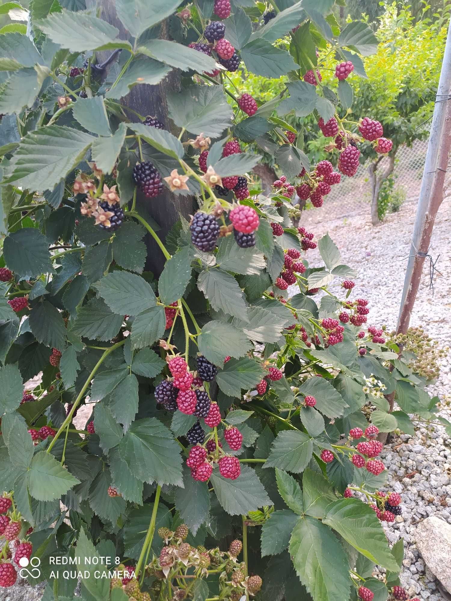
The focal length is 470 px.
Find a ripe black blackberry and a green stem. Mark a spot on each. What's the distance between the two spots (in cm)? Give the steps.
Ripe black blackberry: pixel (204, 231), depth: about 28.2 cm
Green stem: pixel (83, 393), depth: about 40.3 cm
Difference across the image: about 16.3 cm
Depth difference = 40.3 - 28.2 = 12.1 cm
Total distance = sqrt(difference across the image^2 + depth difference^2) = sqrt(16.3^2 + 12.1^2) = 20.3 cm
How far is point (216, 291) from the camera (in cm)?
35.0
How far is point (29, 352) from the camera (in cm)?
47.4
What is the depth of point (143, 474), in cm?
36.5
